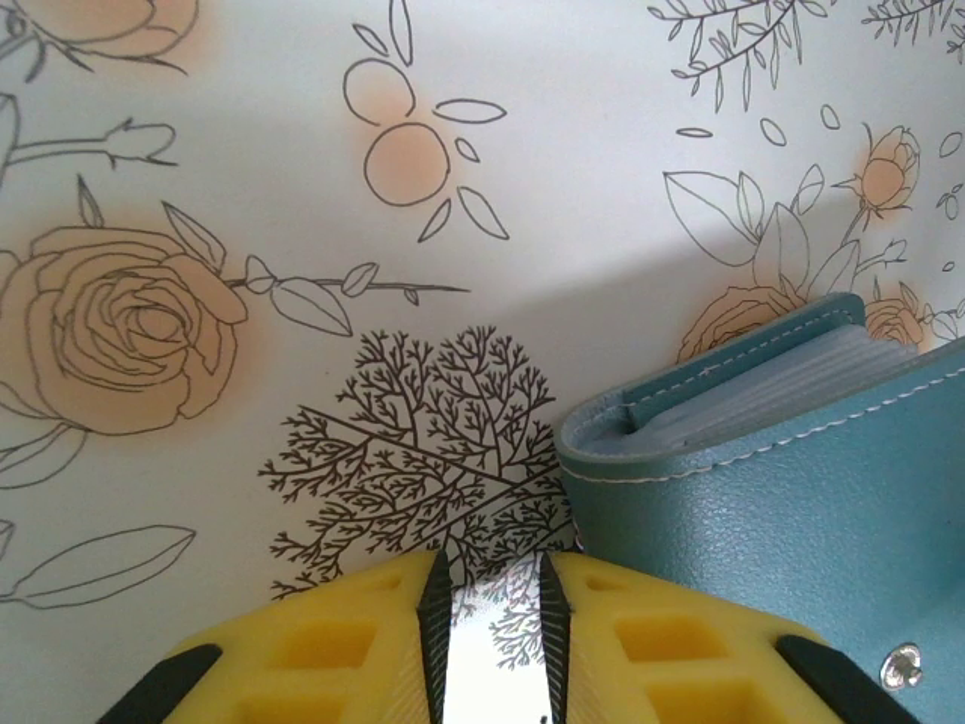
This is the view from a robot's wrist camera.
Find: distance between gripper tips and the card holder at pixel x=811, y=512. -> 1.9 inches
